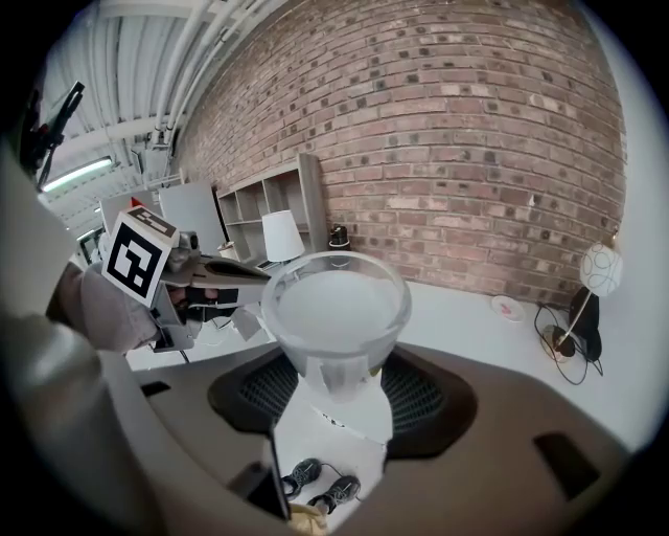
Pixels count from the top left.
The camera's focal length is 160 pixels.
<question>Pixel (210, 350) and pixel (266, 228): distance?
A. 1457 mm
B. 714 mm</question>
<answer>A</answer>
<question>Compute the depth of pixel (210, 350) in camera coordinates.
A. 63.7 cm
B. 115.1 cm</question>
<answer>B</answer>
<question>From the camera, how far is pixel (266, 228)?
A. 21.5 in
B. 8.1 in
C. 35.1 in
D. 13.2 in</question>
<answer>A</answer>
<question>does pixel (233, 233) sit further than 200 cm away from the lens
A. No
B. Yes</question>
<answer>A</answer>
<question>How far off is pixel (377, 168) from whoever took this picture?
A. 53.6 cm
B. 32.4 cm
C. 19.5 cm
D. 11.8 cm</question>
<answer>A</answer>
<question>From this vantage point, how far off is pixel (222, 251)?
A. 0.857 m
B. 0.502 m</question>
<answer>A</answer>
